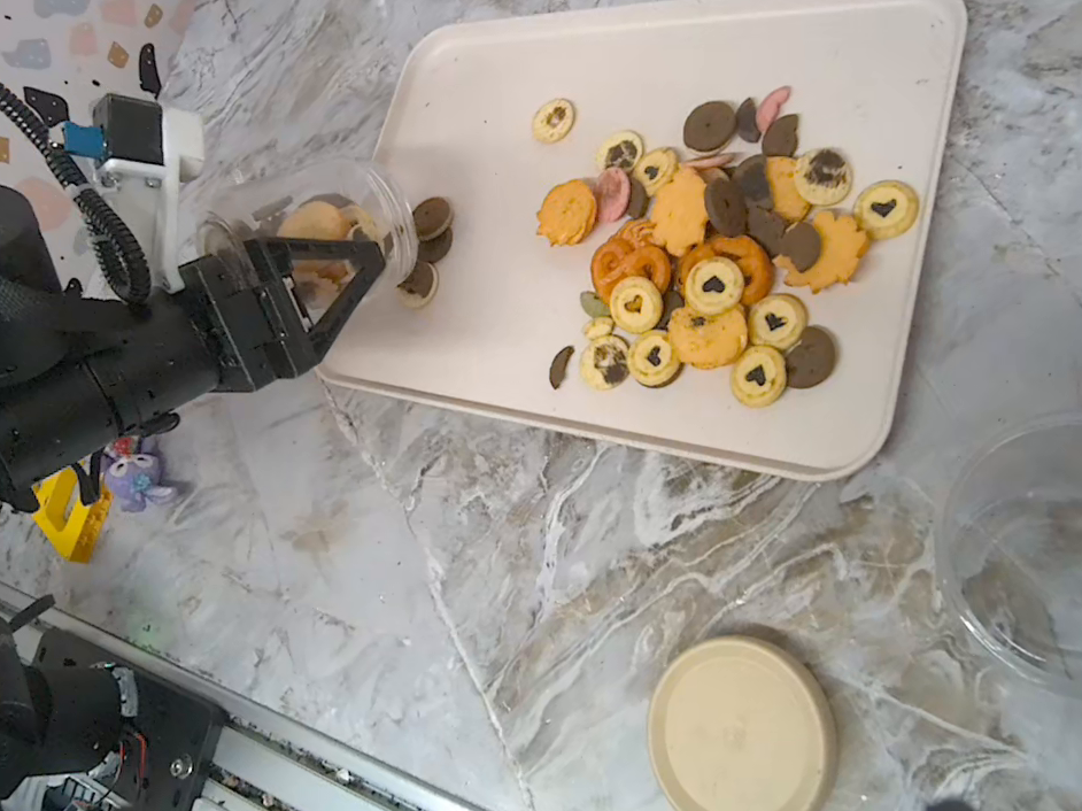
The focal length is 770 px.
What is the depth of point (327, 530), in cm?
50.3
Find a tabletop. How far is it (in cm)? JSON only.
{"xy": [530, 556], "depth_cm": 43.4}
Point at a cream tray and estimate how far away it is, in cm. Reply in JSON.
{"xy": [661, 45], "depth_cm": 49.5}
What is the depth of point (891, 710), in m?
0.336
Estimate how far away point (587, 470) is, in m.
0.433
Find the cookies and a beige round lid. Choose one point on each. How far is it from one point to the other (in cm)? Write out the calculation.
Cookies: at (709, 245), depth ≈ 42.0 cm
Beige round lid: at (742, 739), depth ≈ 34.2 cm
Offset in the image plane ≈ 21.9 cm
Depth offset = 42.0 - 34.2 = 7.8 cm
Distance = √(offset in the image plane² + depth offset²) = √(21.9² + 7.8²) = 23.2 cm
